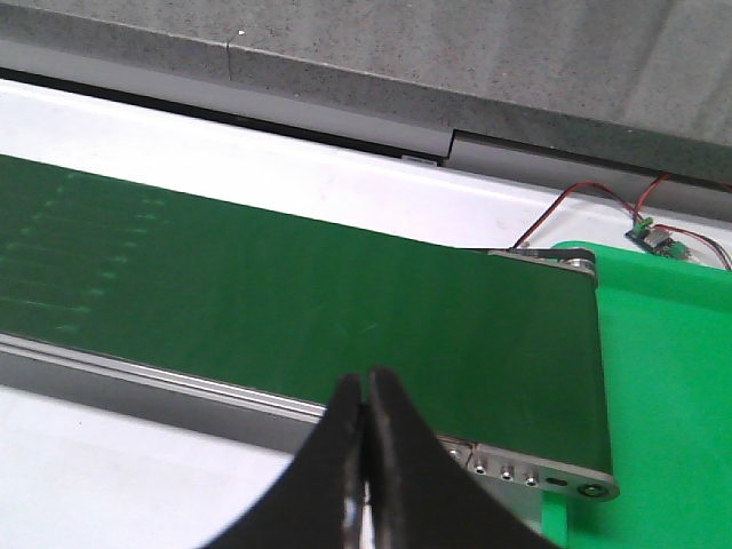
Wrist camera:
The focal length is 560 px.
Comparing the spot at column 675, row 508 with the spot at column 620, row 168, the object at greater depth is the spot at column 620, row 168.
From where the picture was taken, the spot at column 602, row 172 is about 21.1 in away.
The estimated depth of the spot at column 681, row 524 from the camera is 13.3 in.
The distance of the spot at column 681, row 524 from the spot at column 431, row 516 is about 13.8 in.
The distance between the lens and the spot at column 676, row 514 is 13.5 in.
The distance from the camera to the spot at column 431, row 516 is 2.6 in.
